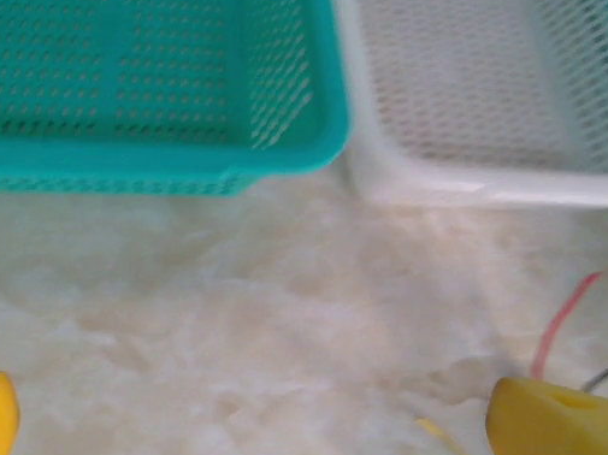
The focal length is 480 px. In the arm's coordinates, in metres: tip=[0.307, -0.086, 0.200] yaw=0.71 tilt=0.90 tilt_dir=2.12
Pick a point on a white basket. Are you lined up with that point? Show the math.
White basket: at (493, 45)
Going straight down, the gripper lands at: (185, 426)
Gap right in the image ≈ 0.245 m
Gap up in the image ≈ 0.308 m
Image right, in the arm's axes = (cos(yaw), sin(yaw)) = (cos(0.71), sin(0.71)) = (0.758, 0.652)
Image up, in the arm's axes = (-sin(yaw), cos(yaw)) = (-0.652, 0.758)
Move = gap right * image right + gap up * image up = 0.245 * (0.758, 0.652) + 0.308 * (-0.652, 0.758) = (-0.015, 0.393) m
Goal = tip + move = (0.307, -0.086) + (-0.015, 0.393) = (0.292, 0.307) m
Length of the move = sqrt((-0.015)^2 + 0.393^2) = 0.393 m
Lined up (within 0.02 m)? 0.393 >= 0.02, so no
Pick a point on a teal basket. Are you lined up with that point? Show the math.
Teal basket: at (70, 63)
Going straight down, the gripper lands at: (185, 426)
Gap right in the image ≈ -0.097 m
Gap up in the image ≈ 0.237 m
Image right, in the arm's axes = (cos(yaw), sin(yaw)) = (cos(0.71), sin(0.71)) = (0.758, 0.652)
Image up, in the arm's axes = (-sin(yaw), cos(yaw)) = (-0.652, 0.758)
Move = gap right * image right + gap up * image up = -0.097 * (0.758, 0.652) + 0.237 * (-0.652, 0.758) = (-0.228, 0.116) m
Goal = tip + move = (0.307, -0.086) + (-0.228, 0.116) = (0.079, 0.030) m
Length of the move = sqrt((-0.228)^2 + 0.116^2) = 0.256 m
Lined up (within 0.02 m)? 0.256 >= 0.02, so no
